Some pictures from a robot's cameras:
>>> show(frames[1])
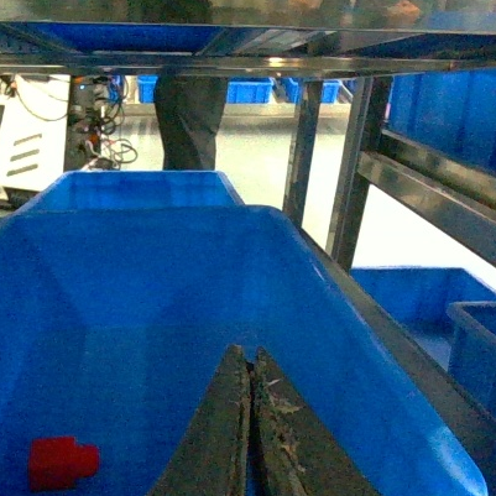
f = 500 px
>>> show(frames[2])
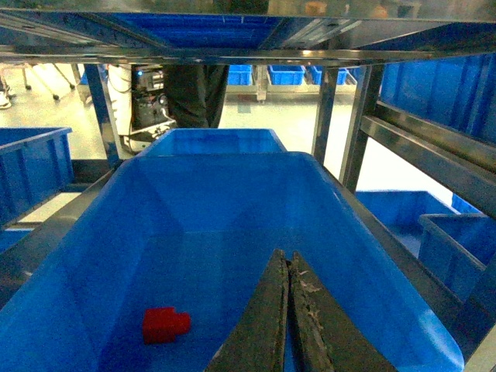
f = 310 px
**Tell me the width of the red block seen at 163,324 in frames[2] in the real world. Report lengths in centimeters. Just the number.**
5.6

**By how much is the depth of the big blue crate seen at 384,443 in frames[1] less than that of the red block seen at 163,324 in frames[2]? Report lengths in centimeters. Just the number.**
7.6

